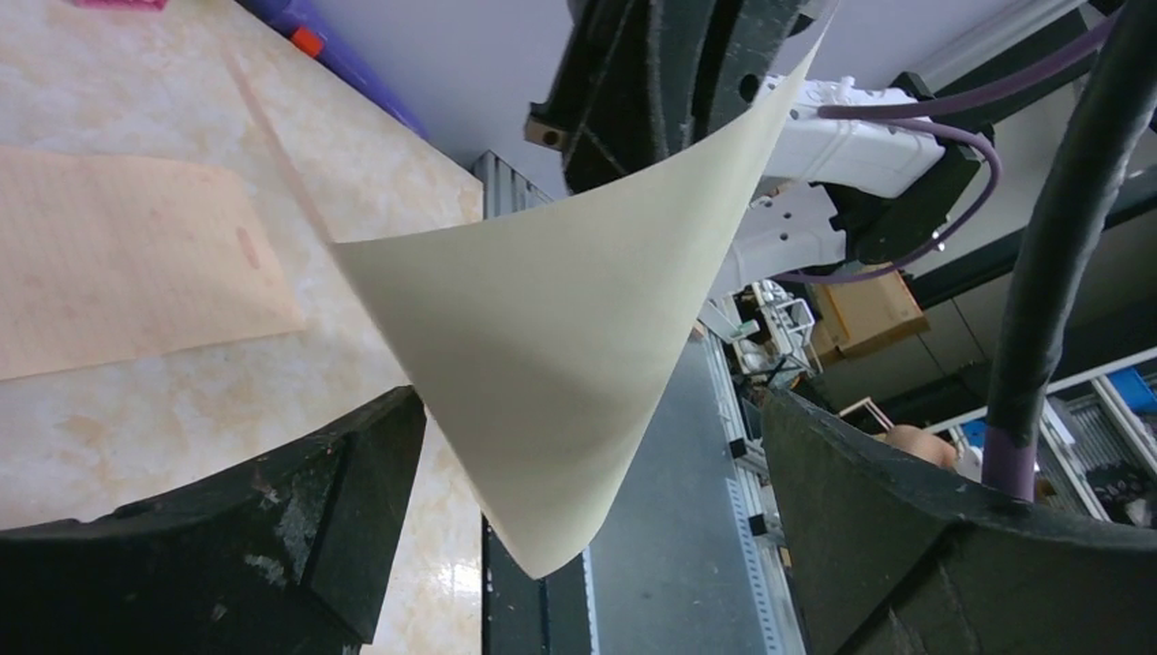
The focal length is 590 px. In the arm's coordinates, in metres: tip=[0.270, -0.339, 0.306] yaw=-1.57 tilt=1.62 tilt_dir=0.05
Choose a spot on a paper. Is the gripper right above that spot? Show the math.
Paper: at (142, 276)
Going straight down, the gripper lands at: (173, 640)
Gap right in the picture ≈ -0.107 m
Gap up in the picture ≈ 0.185 m
Picture right, in the arm's axes = (cos(yaw), sin(yaw)) = (cos(-1.57), sin(-1.57)) = (0.001, -1.000)
Picture up, in the arm's axes = (-sin(yaw), cos(yaw)) = (1.000, 0.001)
Move = gap right × picture right + gap up × picture up = -0.107 × (0.001, -1.000) + 0.185 × (1.000, 0.001) = (0.185, 0.107) m
Target = tip + move = (0.270, -0.339) + (0.185, 0.107) = (0.455, -0.232) m
Length of the move = √(0.185² + 0.107²) = 0.214 m
Lined up (within 0.02 m)? 0.214 ≥ 0.02, so no
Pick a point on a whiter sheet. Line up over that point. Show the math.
Whiter sheet: at (532, 306)
Going straight down, the gripper lands at: (173, 640)
Gap right in the picture ≈ -0.038 m (measured parallel to the ground, though from here the point appears right of the landing spot)
Gap up in the picture ≈ -0.008 m (measured parallel to the ground, though from here the point appears above the landing spot)
Picture right, in the arm's axes = (cos(yaw), sin(yaw)) = (cos(-1.57), sin(-1.57)) = (0.001, -1.000)
Picture up, in the arm's axes = (-sin(yaw), cos(yaw)) = (1.000, 0.001)
Move = gap right × picture right + gap up × picture up = -0.038 × (0.001, -1.000) + (-0.008) × (1.000, 0.001) = (-0.008, 0.038) m
Target = tip + move = (0.270, -0.339) + (-0.008, 0.038) = (0.262, -0.301) m
Length of the move = √((-0.008)² + 0.038²) = 0.039 m
Lined up to begin with (within 0.02 m)? 0.039 ≥ 0.02, so no
